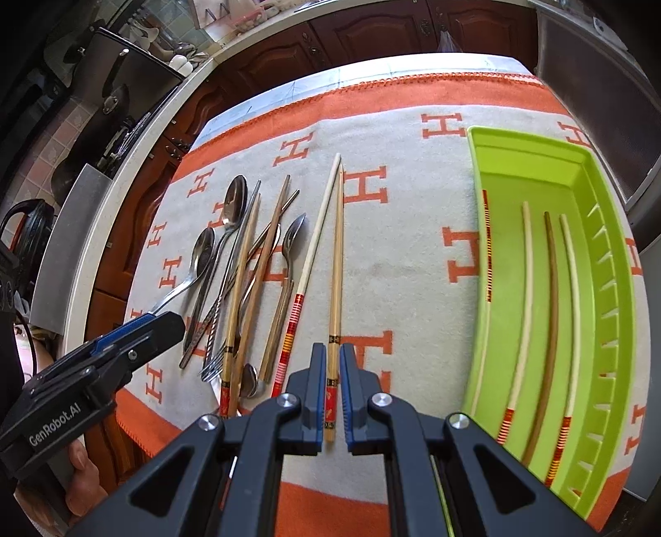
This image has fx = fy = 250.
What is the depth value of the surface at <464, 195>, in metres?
0.177
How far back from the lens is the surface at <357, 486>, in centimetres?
13.7
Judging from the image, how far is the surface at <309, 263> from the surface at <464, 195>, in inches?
5.6
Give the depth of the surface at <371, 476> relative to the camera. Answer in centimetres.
13.7
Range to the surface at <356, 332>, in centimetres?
17.7
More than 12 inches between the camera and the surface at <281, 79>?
Yes.
